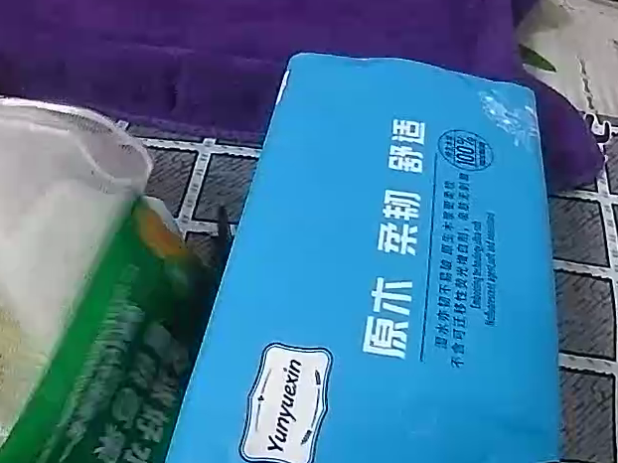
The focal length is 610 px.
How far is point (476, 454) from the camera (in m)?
0.120
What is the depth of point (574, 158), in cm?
22.7
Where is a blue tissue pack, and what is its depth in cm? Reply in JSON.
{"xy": [372, 390], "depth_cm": 12.9}
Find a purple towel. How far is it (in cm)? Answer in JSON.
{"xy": [145, 4], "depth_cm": 32.3}
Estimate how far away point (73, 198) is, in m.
0.168
